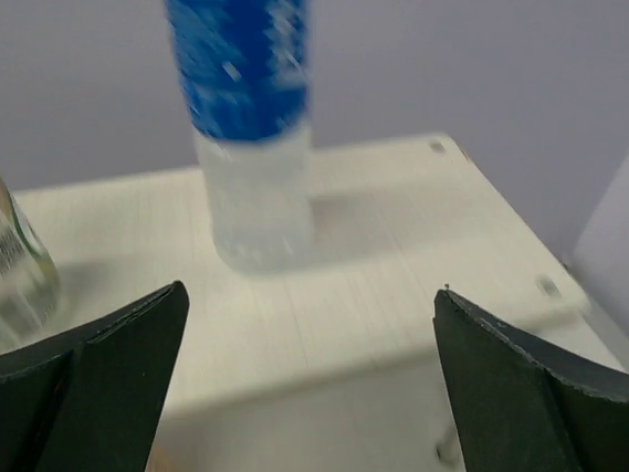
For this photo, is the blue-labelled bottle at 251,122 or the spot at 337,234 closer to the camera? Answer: blue-labelled bottle at 251,122
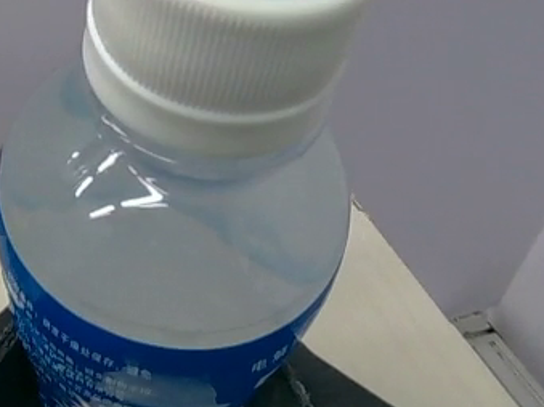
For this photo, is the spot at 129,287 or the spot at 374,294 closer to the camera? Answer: spot at 129,287
